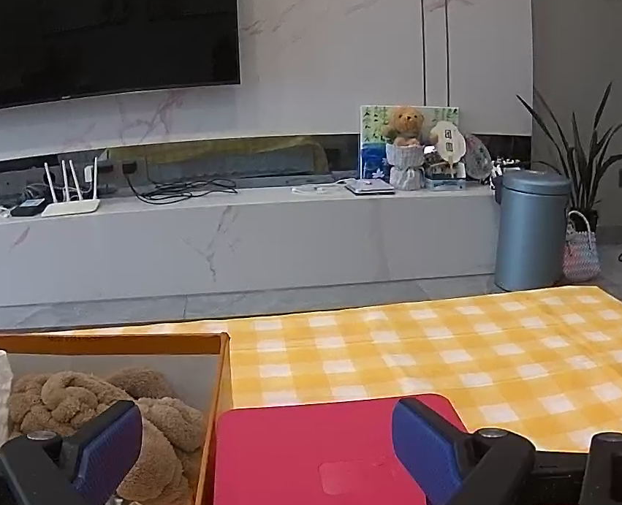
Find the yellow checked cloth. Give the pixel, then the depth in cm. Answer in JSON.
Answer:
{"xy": [520, 354], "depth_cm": 54.7}

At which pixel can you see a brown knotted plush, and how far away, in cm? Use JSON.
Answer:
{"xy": [170, 426], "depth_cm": 28.0}

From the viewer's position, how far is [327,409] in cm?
26.9

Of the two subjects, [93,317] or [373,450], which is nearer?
[373,450]

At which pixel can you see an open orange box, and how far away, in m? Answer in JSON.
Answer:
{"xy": [218, 405], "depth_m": 0.288}

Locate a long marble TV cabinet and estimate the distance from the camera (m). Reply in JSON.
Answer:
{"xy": [118, 259], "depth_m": 1.710}

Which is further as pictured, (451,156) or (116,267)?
(451,156)

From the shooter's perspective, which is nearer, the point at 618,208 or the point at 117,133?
the point at 117,133

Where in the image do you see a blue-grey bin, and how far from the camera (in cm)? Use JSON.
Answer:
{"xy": [531, 230], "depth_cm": 169.3}

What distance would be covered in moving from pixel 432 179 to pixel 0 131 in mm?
1598

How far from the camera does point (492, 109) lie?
203.4 cm

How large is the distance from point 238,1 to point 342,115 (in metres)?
0.56

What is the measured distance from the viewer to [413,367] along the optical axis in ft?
1.74

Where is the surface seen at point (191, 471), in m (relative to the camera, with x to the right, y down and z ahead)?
(-0.064, 0.120, 0.280)

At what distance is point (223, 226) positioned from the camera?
173.9 cm

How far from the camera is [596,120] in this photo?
192.1cm

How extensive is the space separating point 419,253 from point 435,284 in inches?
4.64

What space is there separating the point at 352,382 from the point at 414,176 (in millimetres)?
1490

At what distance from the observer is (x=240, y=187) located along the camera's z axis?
1926mm

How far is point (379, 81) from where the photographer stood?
1.94m

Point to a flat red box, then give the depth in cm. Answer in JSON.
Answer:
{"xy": [323, 486], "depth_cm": 21.4}

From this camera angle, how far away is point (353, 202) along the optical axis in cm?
178.5

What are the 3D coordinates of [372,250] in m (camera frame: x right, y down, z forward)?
(0.206, -0.008, 1.838)
